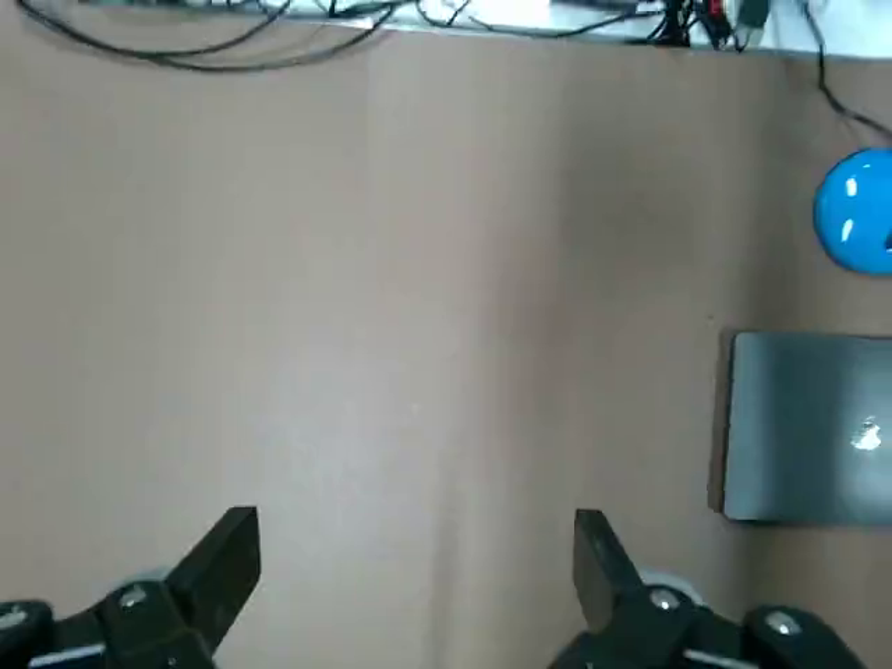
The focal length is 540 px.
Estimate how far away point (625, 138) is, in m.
0.602
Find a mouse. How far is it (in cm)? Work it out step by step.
Position in the image: (853, 201)
Edges: (852, 154), (852, 269)
Size in pixels = 269 - 154 = 115 px
Physical size ≈ 12.8 cm
Distance from the camera = focal length * physical size / size in pixels = 540 * 12.8 / 115 = 60.1 cm
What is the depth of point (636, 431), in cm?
61.1
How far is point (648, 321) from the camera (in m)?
0.608
